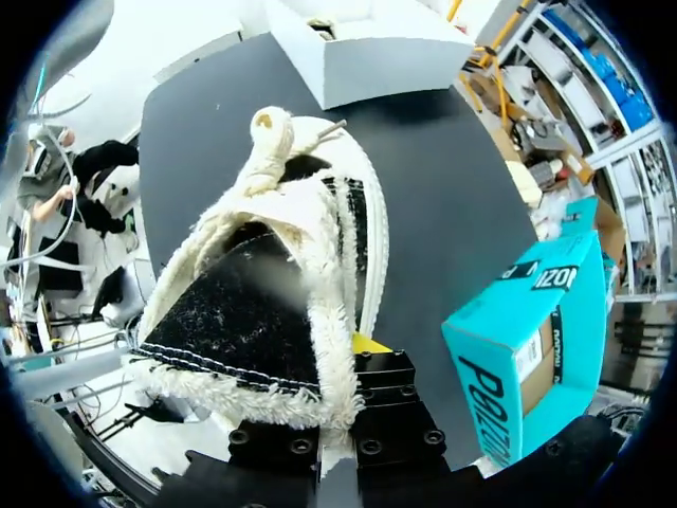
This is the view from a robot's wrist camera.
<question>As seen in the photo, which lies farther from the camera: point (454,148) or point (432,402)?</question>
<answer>That's point (454,148).</answer>
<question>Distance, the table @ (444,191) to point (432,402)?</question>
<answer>That's roughly 34.7 cm.</answer>
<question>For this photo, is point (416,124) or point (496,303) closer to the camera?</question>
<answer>Point (496,303), I think.</answer>
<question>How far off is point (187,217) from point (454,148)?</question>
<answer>My estimate is 46.3 cm.</answer>
